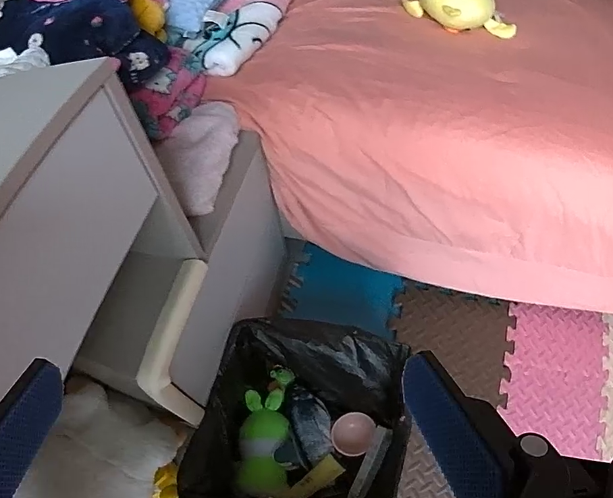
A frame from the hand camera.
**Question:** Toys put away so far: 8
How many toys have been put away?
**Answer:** 8 toys have been put away so far.

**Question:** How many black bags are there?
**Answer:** There is one black bag.

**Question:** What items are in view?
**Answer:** Bed, drawer, black bag, toys, fabrics, foam mats

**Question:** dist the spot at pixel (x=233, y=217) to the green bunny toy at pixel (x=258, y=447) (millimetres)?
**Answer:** 391

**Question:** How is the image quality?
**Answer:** Slightly soft and grainy

